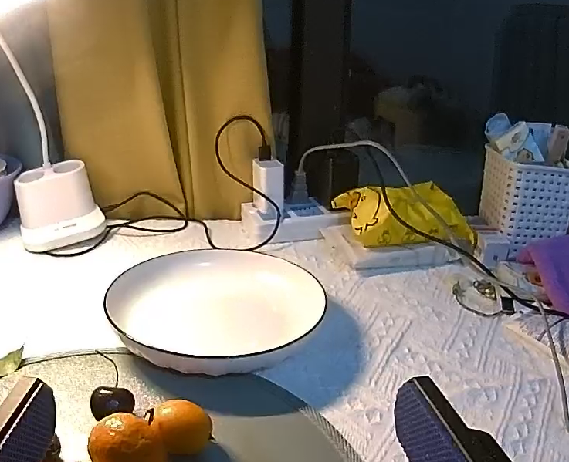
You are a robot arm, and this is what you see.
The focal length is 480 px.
Judging by eye, the spot at [107, 237] is 21.3 inches from the camera.
Judging by eye, the spot at [281, 348] is 12.3 inches from the camera.
A string stretched from the spot at [393, 336] to the spot at [281, 348] would measure 4.7 inches.
Comparing the spot at [375, 276] with the spot at [298, 67], the object at greater depth is the spot at [298, 67].
The spot at [357, 213] appears at a camera distance of 20.1 inches.
The spot at [393, 336] lies at roughly 15.1 inches from the camera.
